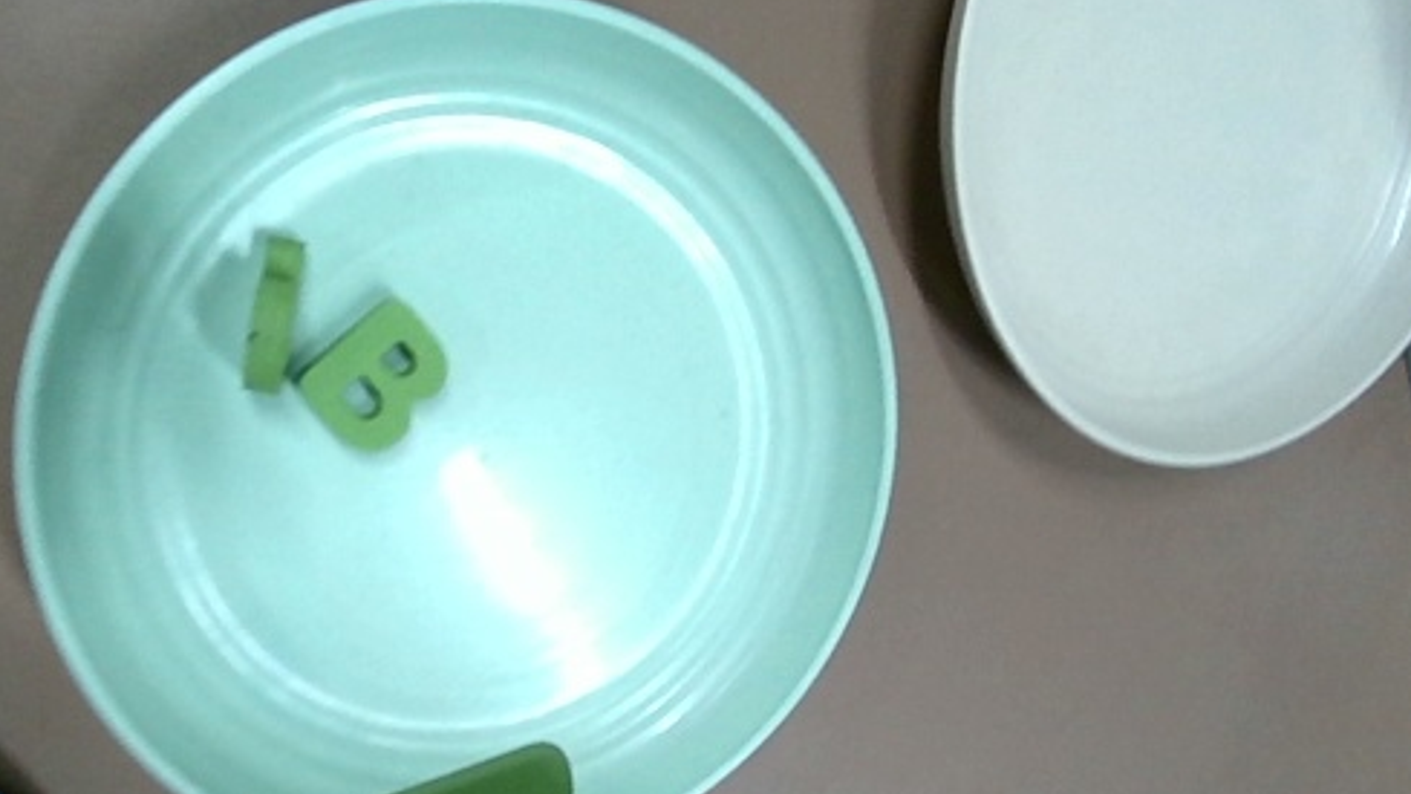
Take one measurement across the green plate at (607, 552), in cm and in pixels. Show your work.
True span ≈ 19.5 cm
Edge pixels: (18, 439), (891, 414)
Span in pixels = √((891 - 18)² + (439 - 414)²) = 873 px
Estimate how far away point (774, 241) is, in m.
0.27
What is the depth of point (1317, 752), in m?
0.41
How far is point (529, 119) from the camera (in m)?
0.25
